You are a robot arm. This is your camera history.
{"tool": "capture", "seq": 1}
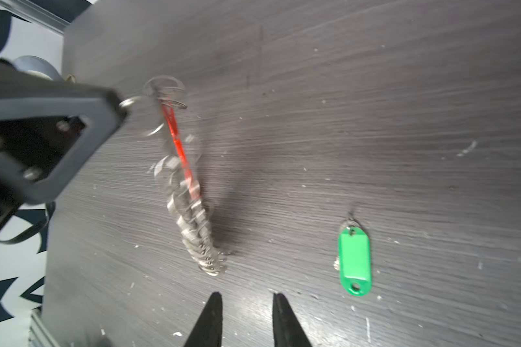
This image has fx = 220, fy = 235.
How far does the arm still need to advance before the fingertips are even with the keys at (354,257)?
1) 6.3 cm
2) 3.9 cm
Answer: 1
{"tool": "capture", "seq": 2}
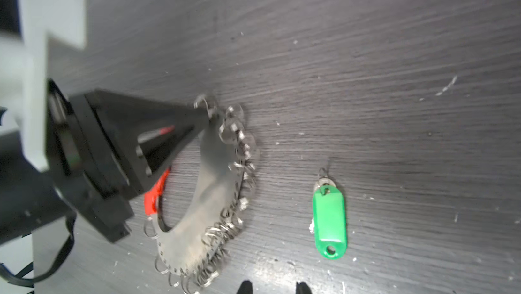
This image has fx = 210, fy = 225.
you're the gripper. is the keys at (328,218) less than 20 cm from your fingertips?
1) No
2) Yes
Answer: 2
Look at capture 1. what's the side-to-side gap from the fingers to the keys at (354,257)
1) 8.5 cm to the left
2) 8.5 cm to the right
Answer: 2
